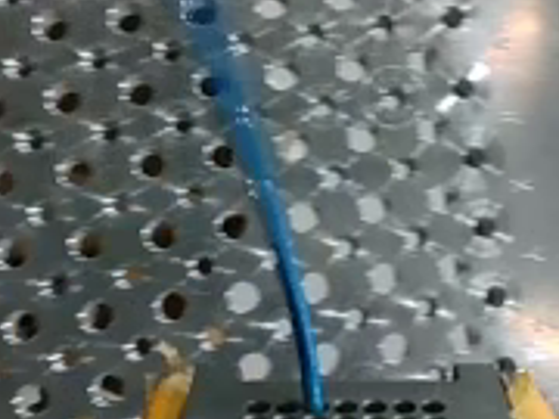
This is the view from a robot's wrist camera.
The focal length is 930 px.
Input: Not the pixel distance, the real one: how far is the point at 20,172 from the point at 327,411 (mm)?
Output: 169
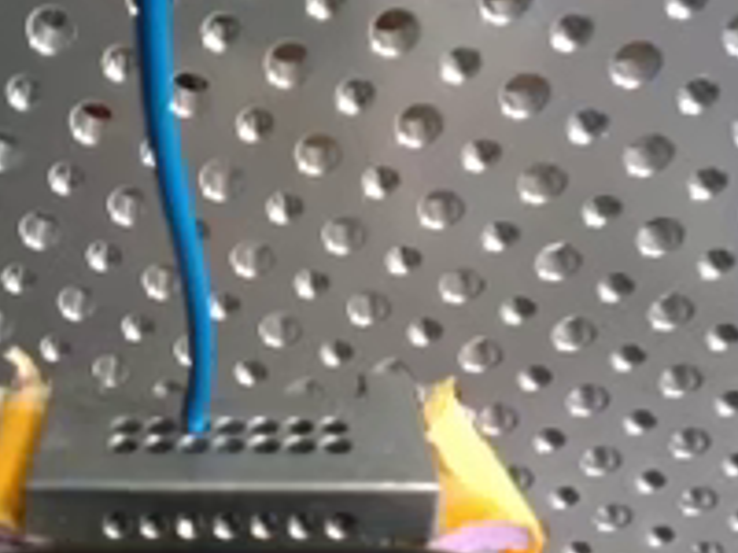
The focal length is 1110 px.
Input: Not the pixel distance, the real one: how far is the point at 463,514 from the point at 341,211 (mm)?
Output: 118
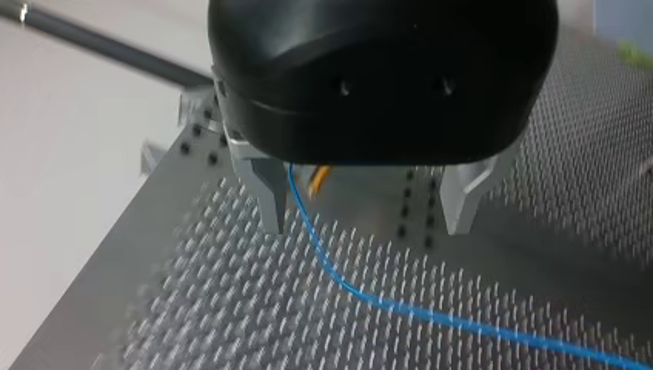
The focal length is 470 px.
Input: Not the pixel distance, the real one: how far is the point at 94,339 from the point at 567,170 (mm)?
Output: 622
